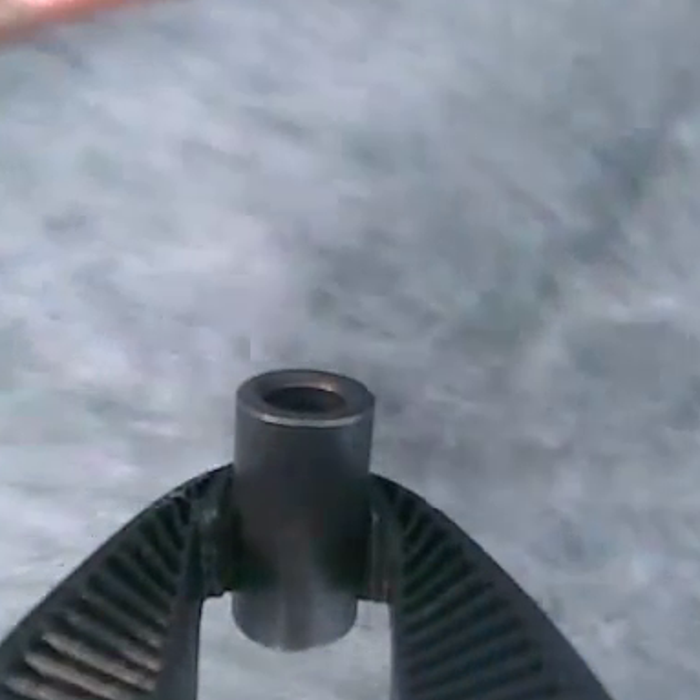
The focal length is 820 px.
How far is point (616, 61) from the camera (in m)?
0.120
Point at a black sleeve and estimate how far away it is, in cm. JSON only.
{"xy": [304, 445], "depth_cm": 10.6}
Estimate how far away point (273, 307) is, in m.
0.132
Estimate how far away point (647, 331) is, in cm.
13.1
